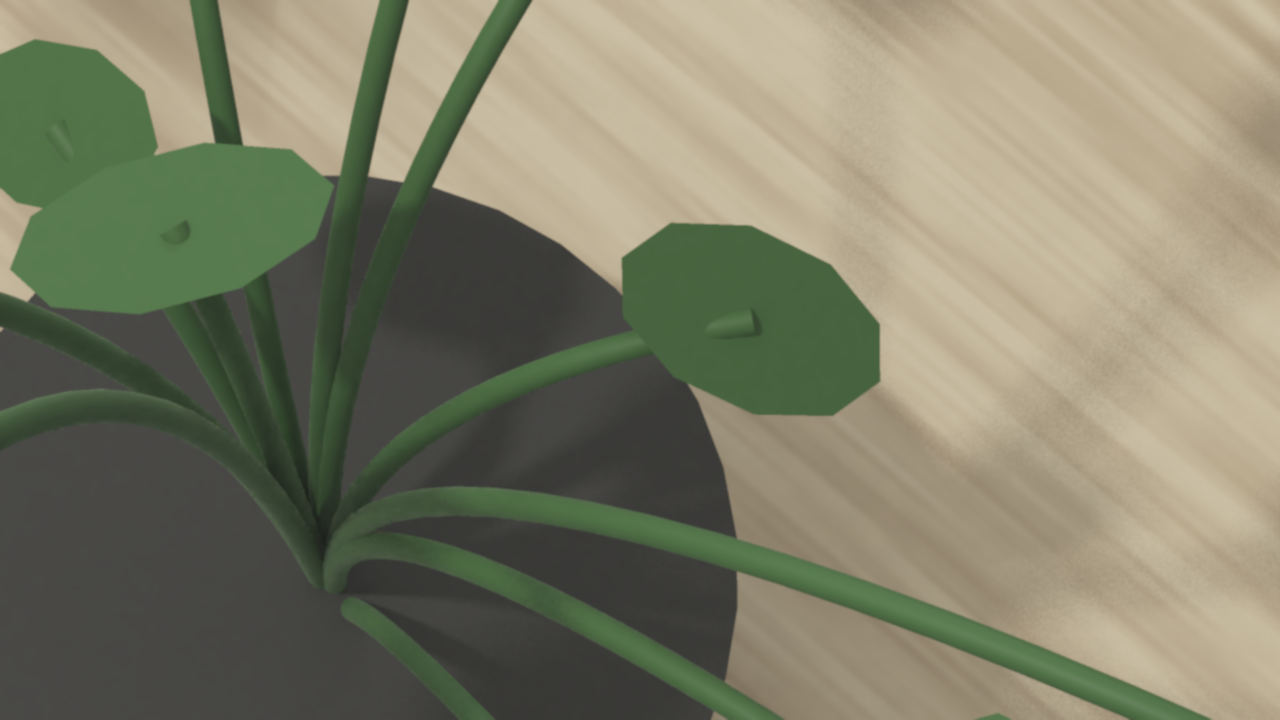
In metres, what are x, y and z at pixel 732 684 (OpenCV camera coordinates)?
(0.018, 0.063, 0.849)

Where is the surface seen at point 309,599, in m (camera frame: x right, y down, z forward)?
(-0.055, 0.040, 0.726)

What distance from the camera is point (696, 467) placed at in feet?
2.400

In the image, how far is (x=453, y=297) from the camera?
2.422 feet

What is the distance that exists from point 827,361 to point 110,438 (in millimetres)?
169

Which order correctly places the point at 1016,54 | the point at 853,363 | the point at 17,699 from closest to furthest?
the point at 853,363 < the point at 17,699 < the point at 1016,54

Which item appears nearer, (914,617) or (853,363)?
(914,617)

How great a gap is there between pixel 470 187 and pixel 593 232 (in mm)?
26

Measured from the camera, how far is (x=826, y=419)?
2.825ft

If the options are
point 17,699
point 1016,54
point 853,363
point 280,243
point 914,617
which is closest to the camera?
point 914,617

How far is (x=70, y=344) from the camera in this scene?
0.533 metres

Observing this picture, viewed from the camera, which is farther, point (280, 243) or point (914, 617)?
point (280, 243)

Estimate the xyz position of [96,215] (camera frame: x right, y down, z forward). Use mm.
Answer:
(-70, -19, 564)

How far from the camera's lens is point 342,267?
2.036 feet

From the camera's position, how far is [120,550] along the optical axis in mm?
728

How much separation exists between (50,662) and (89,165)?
0.451 ft

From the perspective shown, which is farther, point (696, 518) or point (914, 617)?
point (696, 518)

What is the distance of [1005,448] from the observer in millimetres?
860

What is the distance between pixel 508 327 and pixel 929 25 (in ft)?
0.575

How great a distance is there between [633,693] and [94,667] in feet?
0.293

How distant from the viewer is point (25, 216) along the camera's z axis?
87.0 cm

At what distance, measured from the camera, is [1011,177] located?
0.873 m

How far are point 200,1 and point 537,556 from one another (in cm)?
14.6
